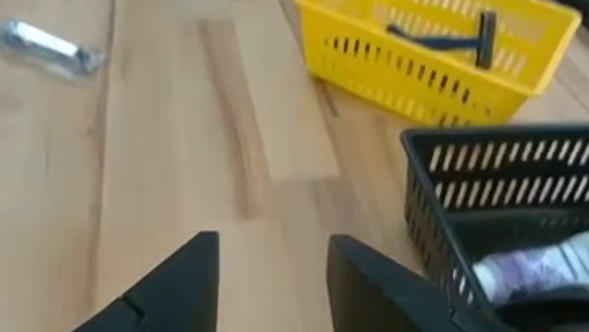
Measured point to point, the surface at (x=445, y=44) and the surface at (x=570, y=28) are 7.6 centimeters apart.
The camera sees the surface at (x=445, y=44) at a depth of 38.6 centimeters.
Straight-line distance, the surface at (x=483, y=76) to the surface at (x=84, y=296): 23.3 centimeters.
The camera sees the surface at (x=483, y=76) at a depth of 29.8 centimeters.
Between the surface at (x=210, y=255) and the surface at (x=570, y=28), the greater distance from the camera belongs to the surface at (x=570, y=28).
